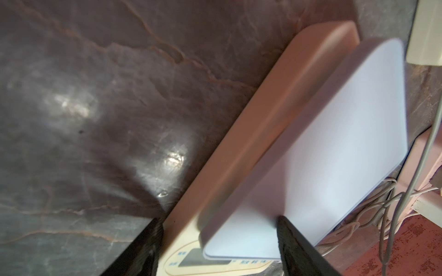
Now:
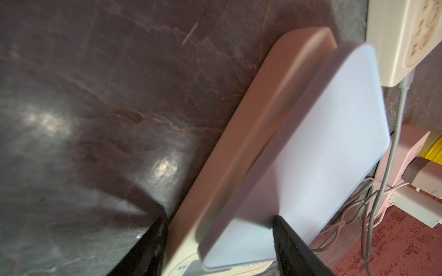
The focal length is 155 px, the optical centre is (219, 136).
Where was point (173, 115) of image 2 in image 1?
[212, 62]
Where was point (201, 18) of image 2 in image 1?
out of view
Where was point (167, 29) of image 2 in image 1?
out of view
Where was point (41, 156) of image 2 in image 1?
[85, 82]
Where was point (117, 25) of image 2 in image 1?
out of view
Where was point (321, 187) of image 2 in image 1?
[355, 163]
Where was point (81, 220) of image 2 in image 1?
[112, 163]
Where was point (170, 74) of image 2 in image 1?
[216, 12]
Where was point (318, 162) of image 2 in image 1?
[358, 130]
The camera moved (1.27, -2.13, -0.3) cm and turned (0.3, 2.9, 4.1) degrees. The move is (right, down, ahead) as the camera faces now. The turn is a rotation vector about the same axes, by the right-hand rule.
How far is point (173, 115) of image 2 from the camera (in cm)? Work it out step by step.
In image 1: (212, 62)
Lens distortion: small, but non-square pixels can throw off triangulation
Depth by eye ≈ 7.3 cm
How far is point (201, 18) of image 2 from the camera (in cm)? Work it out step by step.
In image 1: out of view, so can't triangulate
Depth by eye ≈ 6.2 cm
